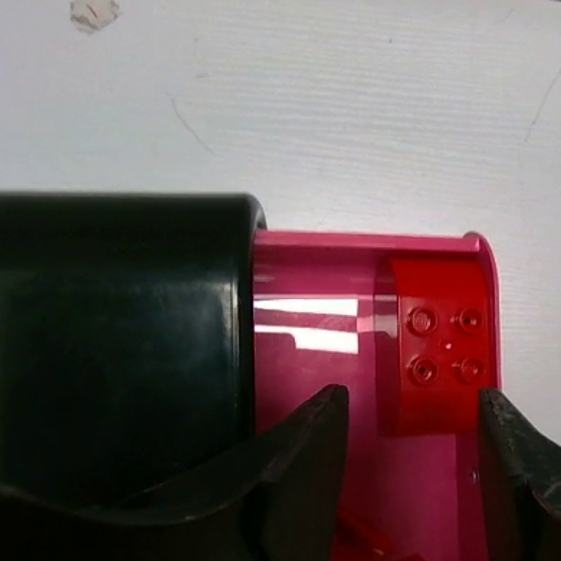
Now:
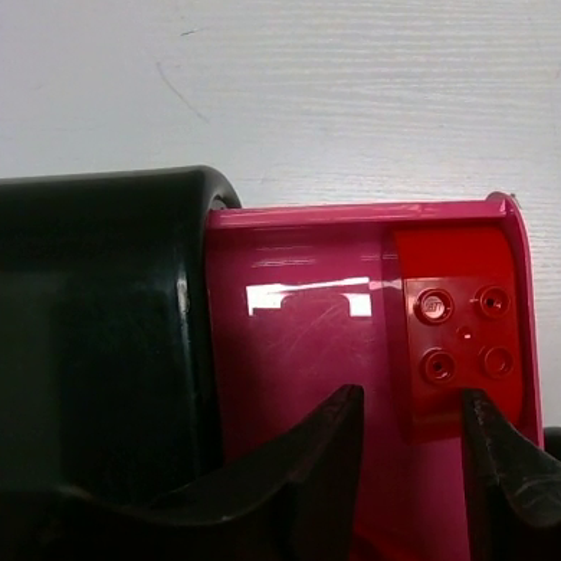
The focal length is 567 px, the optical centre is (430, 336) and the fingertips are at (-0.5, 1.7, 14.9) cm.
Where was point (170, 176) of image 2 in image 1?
[218, 199]
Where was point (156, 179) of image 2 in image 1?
[205, 200]
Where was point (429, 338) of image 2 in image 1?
[416, 347]
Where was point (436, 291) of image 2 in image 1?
[424, 308]
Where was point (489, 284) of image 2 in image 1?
[467, 305]
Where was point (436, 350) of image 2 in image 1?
[422, 357]
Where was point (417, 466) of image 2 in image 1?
[399, 458]
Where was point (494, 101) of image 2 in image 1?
[470, 156]
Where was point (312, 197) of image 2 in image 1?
[312, 227]
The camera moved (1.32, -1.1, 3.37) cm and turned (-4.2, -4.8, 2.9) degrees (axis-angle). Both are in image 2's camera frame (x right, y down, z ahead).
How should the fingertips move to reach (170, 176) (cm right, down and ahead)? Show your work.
Same point in image 1: (218, 199)
Lens distortion: small
With the camera's turn undone = (218, 199) rotated by (4.2, 4.8, -2.9) degrees = (259, 168)
Shift in x = 259 - 170 = 89 px
Pixels from centre = 259 - 430 = -171 px
Depth = (focal length * move right - pixels from centre * move ahead) / shift = (567 * 1.32 - (-171) * 3.37) / 89 = (748.44 - (-576.27)) / 89 = 1324.71 / 89 = 14.9 cm
Right of the camera = (x - centre x) * depth / focal length = (170 - 430) * 14.9 / 567 = -6.8 cm
Down from the camera = (y - centre y) * depth / focal length = (176 - 336) * 14.9 / 567 = -4.2 cm
From the fingertips = (right, down, depth) - fingertips = (-6.8, -4.2, 14.9) - (-0.5, 1.7, 14.9) = (-6.3, -5.9, 0.0) cm
Between the fingers? no
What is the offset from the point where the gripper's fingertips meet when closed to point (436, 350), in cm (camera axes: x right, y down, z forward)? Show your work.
Same point in image 1: (422, 357)
Lens distortion: small
With the camera's turn undone = (422, 357) rotated by (4.2, 4.8, -2.9) degrees = (470, 315)
Shift in y = 315 - 350 = -35 px
Pixels from centre = 315 - 336 = -21 px
Depth = (focal length * move down - pixels from centre * move ahead) / shift = (567 * (-1.1) - (-21) * 3.37) / (-35) = (-623.7 - (-70.77)) / (-35) = -552.93 / (-35) = 15.8 cm
Right of the camera = (x - centre x) * depth / focal length = (436 - 430) * 15.8 / 567 = 0.2 cm
Down from the camera = (y - centre y) * depth / focal length = (350 - 336) * 15.8 / 567 = 0.4 cm
From the fingertips = (right, down, depth) - fingertips = (0.2, 0.4, 15.8) - (-0.5, 1.7, 14.9) = (0.7, -1.3, 0.9) cm
Between the fingers? no
